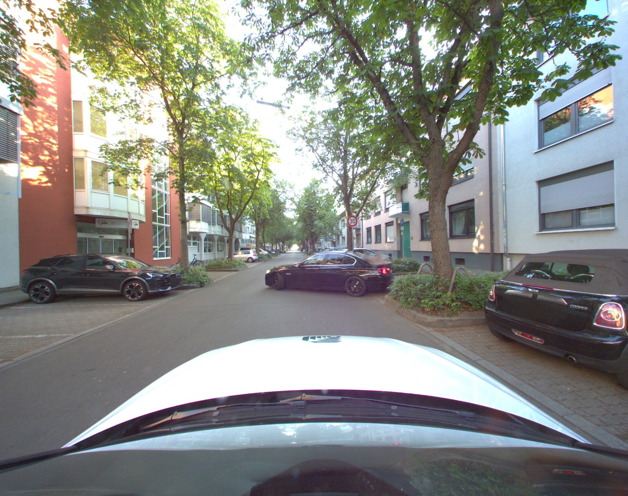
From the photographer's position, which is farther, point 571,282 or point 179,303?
point 179,303

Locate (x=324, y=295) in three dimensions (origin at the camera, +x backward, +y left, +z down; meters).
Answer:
(-7.68, -0.21, 1.57)

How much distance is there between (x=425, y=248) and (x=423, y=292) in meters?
12.3

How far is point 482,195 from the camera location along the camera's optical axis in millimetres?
11309

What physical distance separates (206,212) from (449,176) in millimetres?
25623

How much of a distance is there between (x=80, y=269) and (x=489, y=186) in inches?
638

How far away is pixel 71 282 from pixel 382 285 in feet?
31.9

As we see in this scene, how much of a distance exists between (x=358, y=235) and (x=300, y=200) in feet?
34.5

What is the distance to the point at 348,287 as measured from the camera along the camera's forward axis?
7700 millimetres

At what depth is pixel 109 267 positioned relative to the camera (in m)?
7.56

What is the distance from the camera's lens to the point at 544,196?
8610mm

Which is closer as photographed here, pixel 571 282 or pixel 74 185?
pixel 571 282

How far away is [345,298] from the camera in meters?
7.15

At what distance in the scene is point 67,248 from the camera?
11400 millimetres

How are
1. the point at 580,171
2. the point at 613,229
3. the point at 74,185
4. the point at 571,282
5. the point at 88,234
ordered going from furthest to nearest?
the point at 88,234, the point at 74,185, the point at 580,171, the point at 613,229, the point at 571,282

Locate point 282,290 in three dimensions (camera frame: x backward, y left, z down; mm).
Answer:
(-8451, 1274, 1565)

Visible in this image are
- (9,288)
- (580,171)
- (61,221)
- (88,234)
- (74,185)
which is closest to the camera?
(580,171)

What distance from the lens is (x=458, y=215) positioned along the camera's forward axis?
544 inches

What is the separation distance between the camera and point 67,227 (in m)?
11.4

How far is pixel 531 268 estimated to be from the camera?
3.38 meters

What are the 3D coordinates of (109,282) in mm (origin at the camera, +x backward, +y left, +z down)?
(-7473, 6652, 1119)

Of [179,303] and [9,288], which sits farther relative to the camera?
[9,288]

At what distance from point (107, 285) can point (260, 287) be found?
482cm
